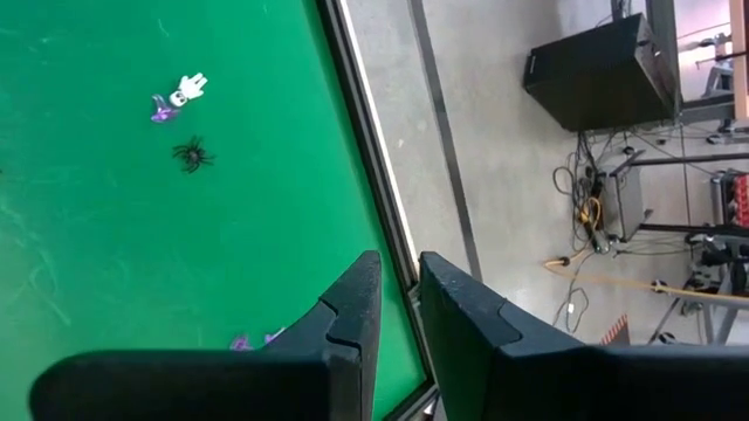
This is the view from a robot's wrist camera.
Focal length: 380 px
How far in front of the end effector tip, along its axis, is the black spider (cm)?
23.5

sideways move needed to align with the black spider (cm)? Count right as positive.
-17.2

